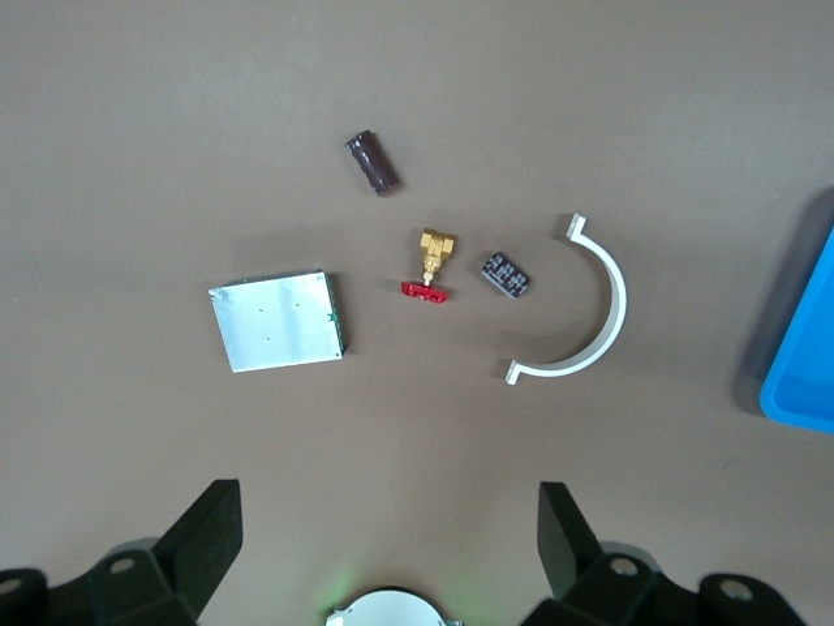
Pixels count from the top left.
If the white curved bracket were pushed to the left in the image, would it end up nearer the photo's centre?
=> Yes.
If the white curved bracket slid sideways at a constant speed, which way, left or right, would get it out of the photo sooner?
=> Right.
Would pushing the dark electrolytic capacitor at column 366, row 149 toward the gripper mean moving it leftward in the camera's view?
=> No.
